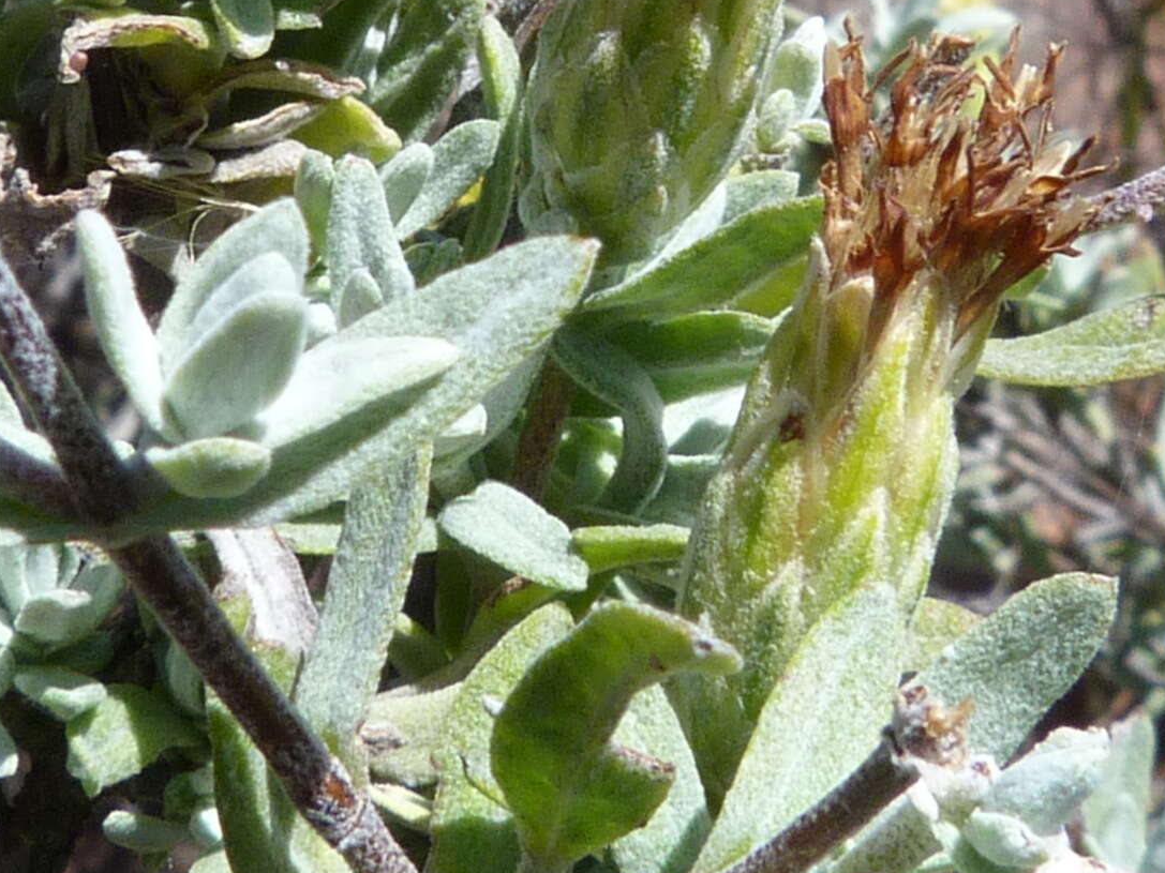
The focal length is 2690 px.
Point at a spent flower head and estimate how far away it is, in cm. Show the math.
Position in the image: (872, 358)
Edge pixels: (707, 780), (1011, 49)
Apparent size = sqrt((1011 - 707)**2 + (780 - 49)**2) = 792 px
Actual size ~ 3.6 cm
Distance = focal length * actual size / apparent size = 2690 * 3.6 / 792 = 12.2 cm
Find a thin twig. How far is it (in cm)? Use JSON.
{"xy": [192, 596], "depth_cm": 10.6}
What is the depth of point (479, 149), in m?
0.14
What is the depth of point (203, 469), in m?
0.10
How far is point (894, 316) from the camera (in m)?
0.12
